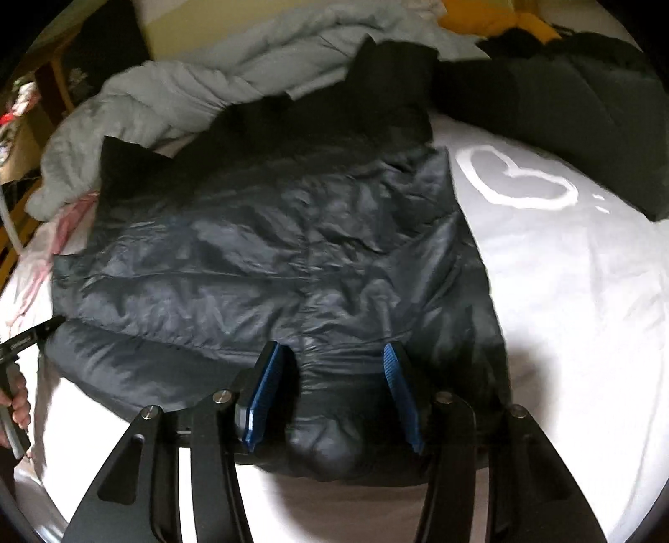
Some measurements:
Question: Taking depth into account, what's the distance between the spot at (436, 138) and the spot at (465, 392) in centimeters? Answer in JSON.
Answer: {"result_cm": 28.5}

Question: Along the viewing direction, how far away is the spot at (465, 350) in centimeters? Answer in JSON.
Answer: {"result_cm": 10.8}

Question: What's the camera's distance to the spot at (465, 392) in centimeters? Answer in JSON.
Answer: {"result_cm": 9.7}

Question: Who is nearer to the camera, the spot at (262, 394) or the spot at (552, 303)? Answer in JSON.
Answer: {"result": "spot at (262, 394)"}

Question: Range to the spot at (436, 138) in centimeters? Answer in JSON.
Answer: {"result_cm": 26.0}

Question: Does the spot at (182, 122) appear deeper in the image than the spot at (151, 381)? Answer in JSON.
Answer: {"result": true}

